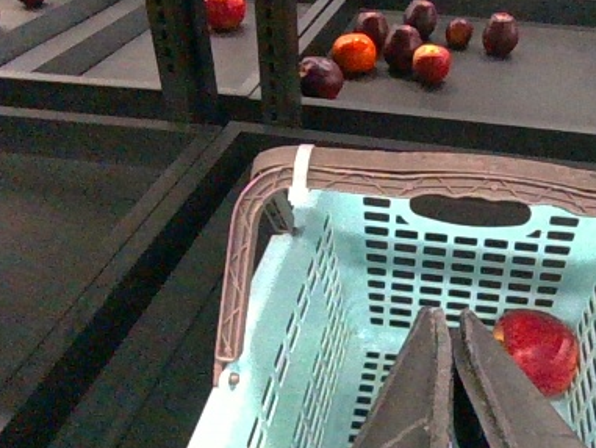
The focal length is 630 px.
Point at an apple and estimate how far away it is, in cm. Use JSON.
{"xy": [540, 343], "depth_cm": 53.8}
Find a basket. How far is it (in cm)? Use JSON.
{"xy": [312, 329], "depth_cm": 49.5}
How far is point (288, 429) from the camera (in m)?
0.43
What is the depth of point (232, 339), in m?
0.35
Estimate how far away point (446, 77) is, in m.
1.24
